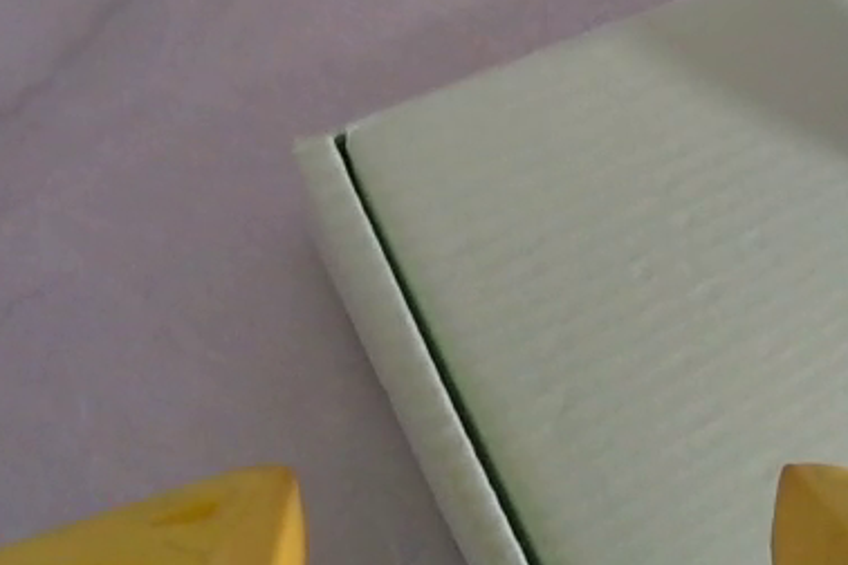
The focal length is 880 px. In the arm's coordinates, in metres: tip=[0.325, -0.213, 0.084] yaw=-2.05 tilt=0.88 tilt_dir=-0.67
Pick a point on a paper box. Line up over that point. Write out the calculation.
Paper box: pixel (768, 247)
Spot straight below the gripper: (495, 524)
Gap right in the image ≈ 0.041 m
Gap up in the image ≈ 0.039 m
Image right, in the arm's axes = (cos(yaw), sin(yaw)) = (cos(-2.05), sin(-2.05)) = (-0.461, -0.887)
Image up, in the arm's axes = (-sin(yaw), cos(yaw)) = (0.887, -0.461)
Move = gap right · image right + gap up · image up = 0.041 · (-0.461, -0.887) + 0.039 · (0.887, -0.461) = (0.016, -0.054) m
New position = tip + move = (0.325, -0.213) + (0.016, -0.054) = (0.341, -0.267) m
Length of the move = √(0.016² + (-0.054)²) = 0.056 m
Already lined up (within 0.02 m)? 0.056 ≥ 0.02, so no
